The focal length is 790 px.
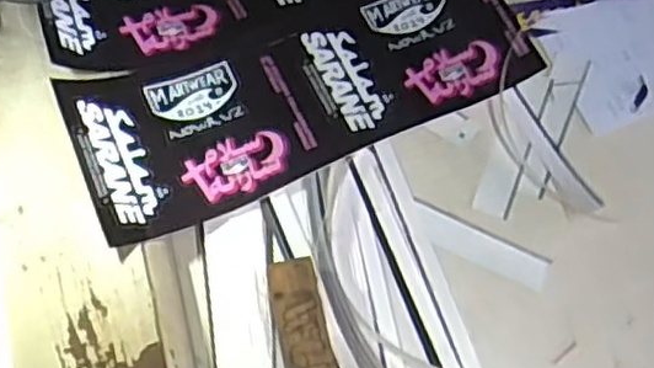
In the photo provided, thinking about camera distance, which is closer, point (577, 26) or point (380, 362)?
point (380, 362)

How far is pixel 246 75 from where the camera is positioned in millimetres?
709

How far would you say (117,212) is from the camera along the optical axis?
624 mm

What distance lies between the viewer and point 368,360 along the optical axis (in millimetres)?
640

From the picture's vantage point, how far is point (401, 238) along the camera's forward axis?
2.243 feet

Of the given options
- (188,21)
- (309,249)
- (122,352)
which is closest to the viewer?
(122,352)

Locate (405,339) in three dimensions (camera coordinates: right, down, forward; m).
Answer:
(0.064, 0.127, 0.659)

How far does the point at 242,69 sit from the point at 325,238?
172 millimetres

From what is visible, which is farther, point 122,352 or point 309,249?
point 309,249

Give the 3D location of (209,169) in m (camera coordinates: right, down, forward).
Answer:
(-0.100, -0.013, 0.675)

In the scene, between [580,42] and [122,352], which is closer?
[122,352]

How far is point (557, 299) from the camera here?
0.66 m

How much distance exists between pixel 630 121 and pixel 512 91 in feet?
0.36

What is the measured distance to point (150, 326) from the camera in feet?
1.99

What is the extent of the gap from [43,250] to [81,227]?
0.03 meters

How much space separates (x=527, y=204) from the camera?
68.9 cm

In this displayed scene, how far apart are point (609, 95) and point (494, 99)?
107 millimetres

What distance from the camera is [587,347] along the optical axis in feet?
2.13

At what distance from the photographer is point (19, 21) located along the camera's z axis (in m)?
0.69

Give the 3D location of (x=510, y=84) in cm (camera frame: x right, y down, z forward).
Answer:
(16.6, -9.1, 71.8)

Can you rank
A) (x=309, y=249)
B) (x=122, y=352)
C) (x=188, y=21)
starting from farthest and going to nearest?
1. (x=188, y=21)
2. (x=309, y=249)
3. (x=122, y=352)

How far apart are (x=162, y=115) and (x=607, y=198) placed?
1.274 feet

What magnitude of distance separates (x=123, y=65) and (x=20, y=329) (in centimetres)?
23.3
